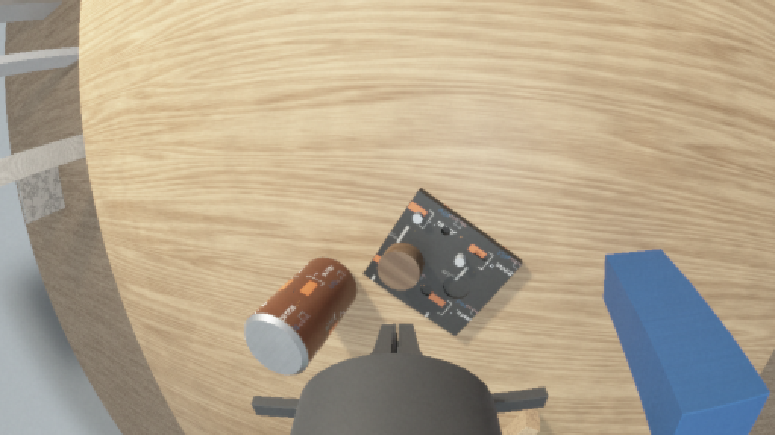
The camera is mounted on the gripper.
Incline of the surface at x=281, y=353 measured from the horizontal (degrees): 0
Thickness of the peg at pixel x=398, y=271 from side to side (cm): 4
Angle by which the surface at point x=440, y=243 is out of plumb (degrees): 89
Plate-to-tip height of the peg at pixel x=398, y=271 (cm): 2
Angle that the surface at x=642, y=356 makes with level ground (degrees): 90
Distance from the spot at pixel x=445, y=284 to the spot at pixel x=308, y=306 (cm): 13
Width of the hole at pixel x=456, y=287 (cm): 3
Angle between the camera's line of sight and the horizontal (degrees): 64
